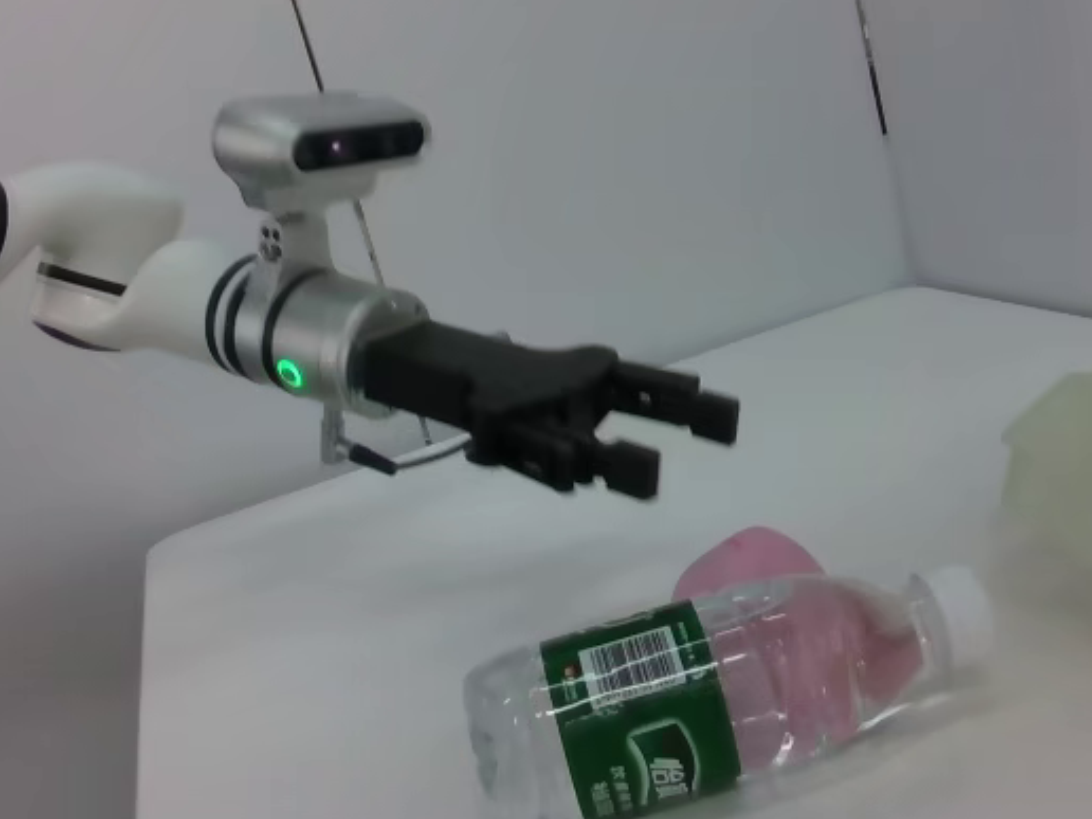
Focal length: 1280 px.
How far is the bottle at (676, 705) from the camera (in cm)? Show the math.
True size ~ 17.2 cm
Endpoints: (477, 762), (988, 616)
Size in the image = sqrt((988 - 477)**2 + (762 - 616)**2) = 531 px
Distance = focal length * true size / size in the image = 1280 * 17.2 / 531 = 41.5 cm
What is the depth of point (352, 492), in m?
0.856
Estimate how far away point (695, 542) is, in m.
0.634
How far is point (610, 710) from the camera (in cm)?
40.2
